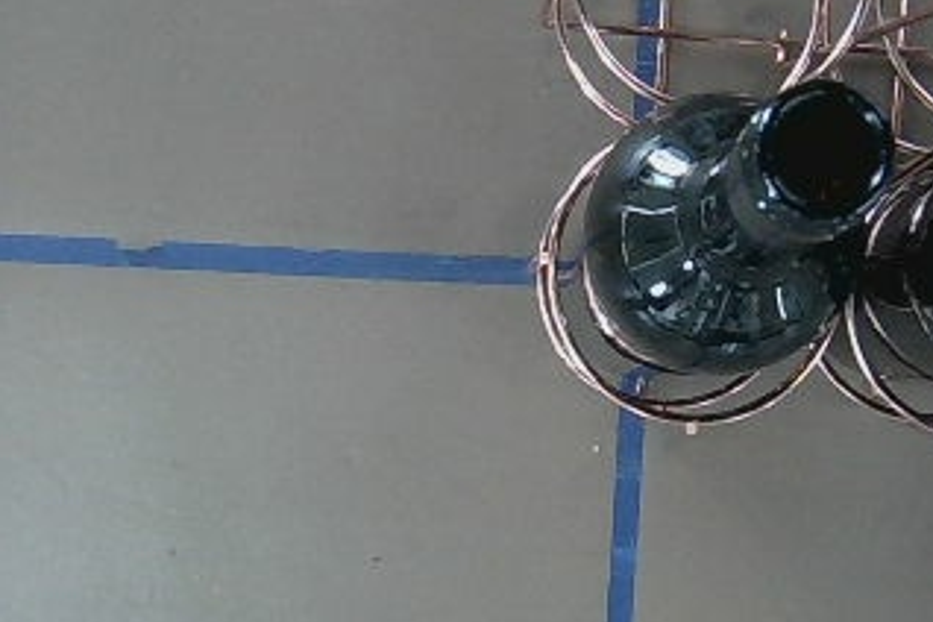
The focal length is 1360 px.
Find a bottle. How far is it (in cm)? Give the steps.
Pixel: (690, 268)
Opposite edges: (737, 98), (737, 371)
Size in pixels = 371 - 98 = 273 px
True size ≈ 6.7 cm
Distance = focal length * true size / size in pixels = 1360 * 6.7 / 273 = 33.4 cm
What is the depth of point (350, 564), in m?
0.51
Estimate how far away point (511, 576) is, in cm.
51.1
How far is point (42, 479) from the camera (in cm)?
49.7
